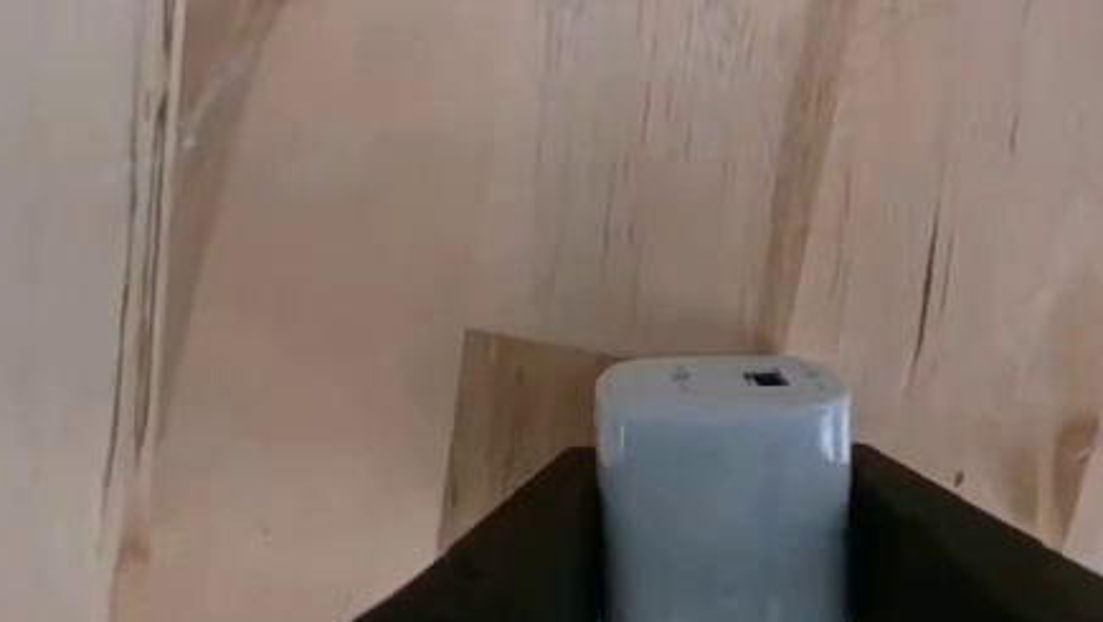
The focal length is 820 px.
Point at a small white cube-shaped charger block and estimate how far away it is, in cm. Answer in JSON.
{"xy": [723, 524], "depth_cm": 8.8}
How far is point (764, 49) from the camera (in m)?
0.109
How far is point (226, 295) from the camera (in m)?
0.120
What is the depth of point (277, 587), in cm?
12.7
